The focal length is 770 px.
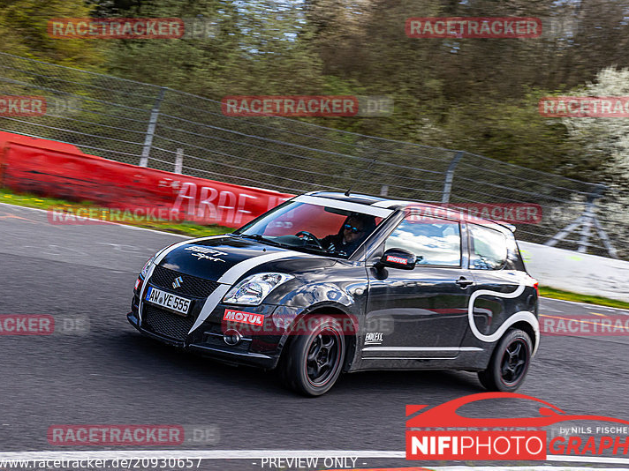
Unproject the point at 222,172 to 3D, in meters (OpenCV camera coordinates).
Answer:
(-2.01, -1.38, 16.71)

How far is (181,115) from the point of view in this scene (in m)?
16.7

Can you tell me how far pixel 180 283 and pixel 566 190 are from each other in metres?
12.0

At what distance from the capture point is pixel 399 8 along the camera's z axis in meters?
24.5

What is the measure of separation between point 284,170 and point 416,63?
9153 millimetres

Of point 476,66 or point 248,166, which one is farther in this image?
point 476,66

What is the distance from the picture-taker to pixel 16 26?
22.7 m

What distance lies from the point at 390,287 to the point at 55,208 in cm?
917

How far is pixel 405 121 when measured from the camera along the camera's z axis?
905 inches

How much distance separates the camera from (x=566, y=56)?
80.4 ft

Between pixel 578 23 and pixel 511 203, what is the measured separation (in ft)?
36.5

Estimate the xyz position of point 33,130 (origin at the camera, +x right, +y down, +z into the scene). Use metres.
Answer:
(-6.14, -2.30, 16.71)

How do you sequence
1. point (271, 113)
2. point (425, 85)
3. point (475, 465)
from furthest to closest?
point (425, 85) > point (271, 113) > point (475, 465)

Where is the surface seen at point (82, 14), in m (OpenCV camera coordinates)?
(-7.07, -6.75, 23.36)

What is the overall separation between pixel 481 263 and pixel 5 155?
1022 centimetres

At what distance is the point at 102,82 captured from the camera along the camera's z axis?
17.0 m

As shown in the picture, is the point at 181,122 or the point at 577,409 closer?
the point at 577,409

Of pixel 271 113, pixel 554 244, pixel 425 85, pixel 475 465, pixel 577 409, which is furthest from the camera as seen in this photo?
pixel 425 85

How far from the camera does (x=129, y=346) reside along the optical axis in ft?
22.1

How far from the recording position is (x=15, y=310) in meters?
7.17

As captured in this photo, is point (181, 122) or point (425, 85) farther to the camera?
point (425, 85)

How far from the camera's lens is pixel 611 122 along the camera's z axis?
67.0 feet

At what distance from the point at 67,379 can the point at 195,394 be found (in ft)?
3.09
